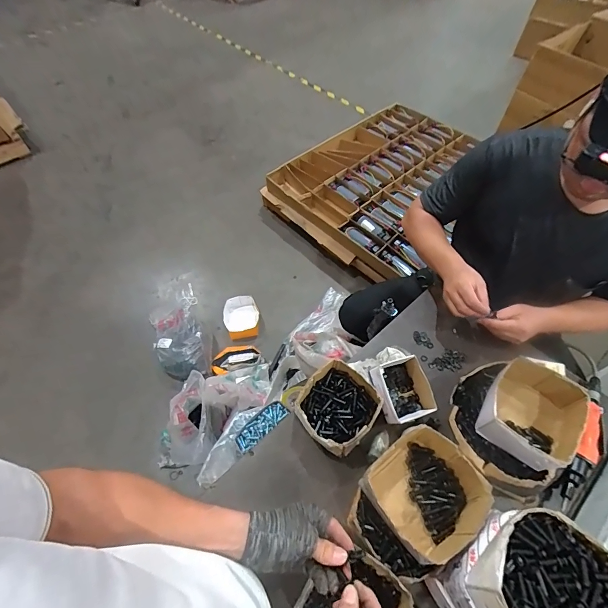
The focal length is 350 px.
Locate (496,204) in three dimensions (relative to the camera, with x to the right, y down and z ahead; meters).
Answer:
(0.470, -0.242, 0.862)

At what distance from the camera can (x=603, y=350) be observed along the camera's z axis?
1.52 m

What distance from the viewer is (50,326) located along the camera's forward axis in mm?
1560

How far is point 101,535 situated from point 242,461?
1.117 ft

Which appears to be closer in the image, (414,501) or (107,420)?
(414,501)

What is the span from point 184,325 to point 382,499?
1023 millimetres

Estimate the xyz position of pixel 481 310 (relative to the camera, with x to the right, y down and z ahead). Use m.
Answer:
(0.390, 0.015, 0.770)

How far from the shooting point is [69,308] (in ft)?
5.19

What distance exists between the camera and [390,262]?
1566 millimetres

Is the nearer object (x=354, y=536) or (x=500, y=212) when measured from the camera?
(x=354, y=536)

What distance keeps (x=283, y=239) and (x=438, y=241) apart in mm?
1191

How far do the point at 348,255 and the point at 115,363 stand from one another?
1.25 metres

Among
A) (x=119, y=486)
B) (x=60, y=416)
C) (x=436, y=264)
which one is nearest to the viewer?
(x=119, y=486)

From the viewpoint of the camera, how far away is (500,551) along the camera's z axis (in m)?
0.40

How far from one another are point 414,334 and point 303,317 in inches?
30.68

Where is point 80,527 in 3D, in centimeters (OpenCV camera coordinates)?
(-22.6, 22.5, 35.0)

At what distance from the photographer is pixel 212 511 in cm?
42.2

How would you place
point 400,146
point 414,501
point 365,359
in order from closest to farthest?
point 414,501
point 365,359
point 400,146

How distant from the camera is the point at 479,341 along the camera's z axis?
85.1cm

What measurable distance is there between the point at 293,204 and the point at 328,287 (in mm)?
489

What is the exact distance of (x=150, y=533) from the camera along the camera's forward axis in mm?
384

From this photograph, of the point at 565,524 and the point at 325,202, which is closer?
the point at 565,524

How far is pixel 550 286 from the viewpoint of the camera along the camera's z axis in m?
0.84
